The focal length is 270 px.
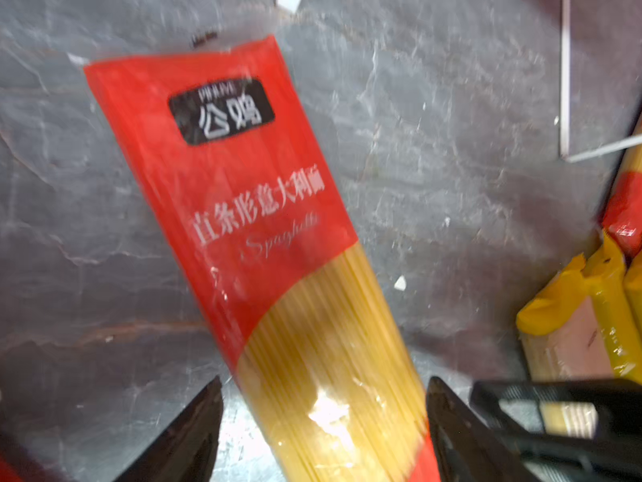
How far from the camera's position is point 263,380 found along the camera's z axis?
11.5 cm

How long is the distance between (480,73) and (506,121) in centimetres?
4.5

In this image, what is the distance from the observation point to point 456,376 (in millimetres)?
189

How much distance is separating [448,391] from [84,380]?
140 mm

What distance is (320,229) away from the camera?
12.6 cm

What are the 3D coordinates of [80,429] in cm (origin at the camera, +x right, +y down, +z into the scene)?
(-9.7, 7.1, 11.0)

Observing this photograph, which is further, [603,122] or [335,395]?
[603,122]

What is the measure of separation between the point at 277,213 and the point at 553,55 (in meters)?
0.336

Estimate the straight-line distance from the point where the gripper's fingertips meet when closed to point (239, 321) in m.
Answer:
0.043

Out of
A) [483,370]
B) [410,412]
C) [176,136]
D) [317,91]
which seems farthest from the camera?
[483,370]

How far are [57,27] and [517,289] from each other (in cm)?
31.8

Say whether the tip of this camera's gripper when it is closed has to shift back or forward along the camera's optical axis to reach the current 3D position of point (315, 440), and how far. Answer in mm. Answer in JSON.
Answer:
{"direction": "forward", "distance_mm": 25}

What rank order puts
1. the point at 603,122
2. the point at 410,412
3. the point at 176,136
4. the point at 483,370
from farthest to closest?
the point at 603,122
the point at 483,370
the point at 410,412
the point at 176,136

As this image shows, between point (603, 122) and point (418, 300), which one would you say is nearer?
point (418, 300)

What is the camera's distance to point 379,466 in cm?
13.0

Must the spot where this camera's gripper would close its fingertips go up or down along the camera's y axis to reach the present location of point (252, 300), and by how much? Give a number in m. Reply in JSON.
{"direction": "up", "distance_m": 0.027}

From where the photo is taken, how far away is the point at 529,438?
4.21 inches

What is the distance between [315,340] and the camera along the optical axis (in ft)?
0.394

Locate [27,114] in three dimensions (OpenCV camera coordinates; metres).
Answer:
(-0.119, -0.048, 0.111)

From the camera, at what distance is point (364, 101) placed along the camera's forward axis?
17.5 cm

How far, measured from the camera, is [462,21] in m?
0.218

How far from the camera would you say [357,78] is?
0.174 metres

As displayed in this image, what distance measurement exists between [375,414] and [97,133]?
17.4 centimetres

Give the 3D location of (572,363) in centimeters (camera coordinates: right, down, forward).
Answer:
(18.5, 8.4, 19.6)

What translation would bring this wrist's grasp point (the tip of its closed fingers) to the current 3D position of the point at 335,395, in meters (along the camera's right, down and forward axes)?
(0.005, 0.015, 0.027)

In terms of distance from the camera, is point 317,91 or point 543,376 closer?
point 317,91

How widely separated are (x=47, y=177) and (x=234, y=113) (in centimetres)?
8.0
